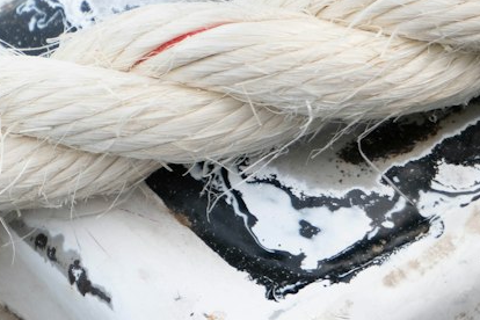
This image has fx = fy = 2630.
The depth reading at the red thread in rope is 444 millimeters.
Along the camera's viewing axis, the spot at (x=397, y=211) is 436 millimeters out.
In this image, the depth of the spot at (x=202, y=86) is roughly 440 millimeters.
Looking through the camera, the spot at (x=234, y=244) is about 437 millimeters away.
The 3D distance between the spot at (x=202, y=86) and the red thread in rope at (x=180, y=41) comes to 10 millimeters.
